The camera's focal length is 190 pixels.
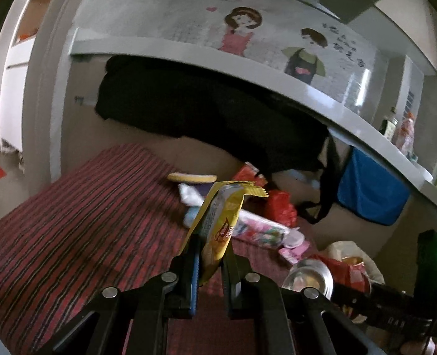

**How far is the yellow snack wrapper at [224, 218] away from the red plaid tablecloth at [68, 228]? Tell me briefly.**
Just about 26.0 centimetres.

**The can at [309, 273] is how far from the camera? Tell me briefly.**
About 16.1 centimetres from the camera.

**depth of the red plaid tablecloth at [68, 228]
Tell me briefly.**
Roughly 21.3 centimetres.

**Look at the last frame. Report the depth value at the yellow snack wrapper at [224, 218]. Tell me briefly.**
9.3 centimetres.

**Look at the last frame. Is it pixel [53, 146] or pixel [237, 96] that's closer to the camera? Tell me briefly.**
Going with pixel [237, 96].

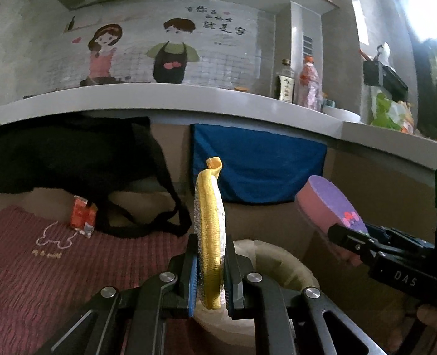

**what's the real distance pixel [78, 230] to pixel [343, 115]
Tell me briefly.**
Around 81.5 centimetres, point to point.

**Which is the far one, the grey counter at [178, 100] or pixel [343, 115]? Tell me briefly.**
It would be pixel [343, 115].

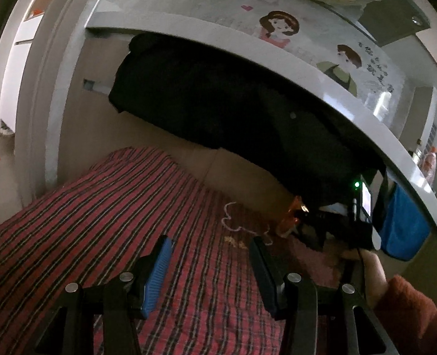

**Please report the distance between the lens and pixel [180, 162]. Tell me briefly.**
Looks like 41.7 centimetres.

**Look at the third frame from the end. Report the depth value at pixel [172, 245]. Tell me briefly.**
It's roughly 27.2 centimetres from the lens.

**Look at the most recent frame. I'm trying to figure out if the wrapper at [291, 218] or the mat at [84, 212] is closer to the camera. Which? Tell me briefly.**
The mat is closest.

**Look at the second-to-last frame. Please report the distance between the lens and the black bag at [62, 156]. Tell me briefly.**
30.8 centimetres, roughly.

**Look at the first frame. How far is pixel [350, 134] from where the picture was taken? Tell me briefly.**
Its depth is about 41.6 centimetres.

